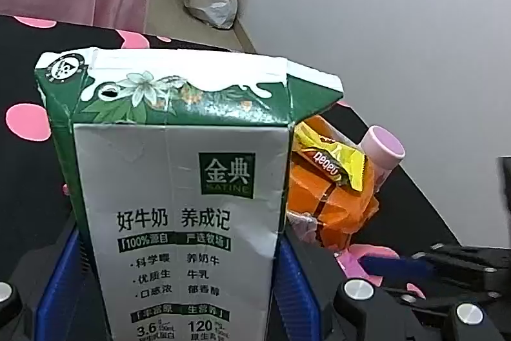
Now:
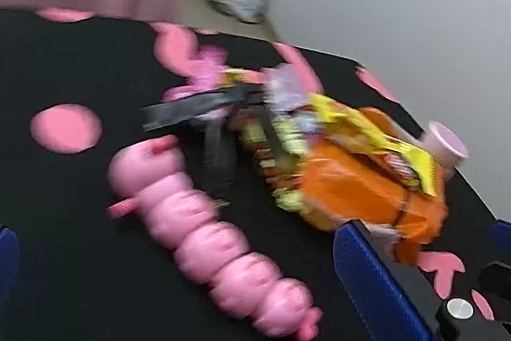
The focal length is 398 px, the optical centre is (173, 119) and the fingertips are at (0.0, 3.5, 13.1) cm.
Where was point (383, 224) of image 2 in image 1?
[305, 213]
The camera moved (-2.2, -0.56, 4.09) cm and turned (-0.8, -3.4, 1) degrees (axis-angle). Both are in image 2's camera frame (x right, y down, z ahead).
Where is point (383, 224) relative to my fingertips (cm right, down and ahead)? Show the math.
Same point in image 1: (305, 213)
Lens distortion: too large to triangulate
Depth by eye: about 23.1 cm
Right of the camera: about 14.0 cm
Down from the camera: about 7.0 cm
Offset = (right, down, depth) - fingertips = (14.0, 7.0, 23.1) - (0.0, 3.5, 13.1) = (14.0, 3.5, 10.0) cm
Between the fingers? no
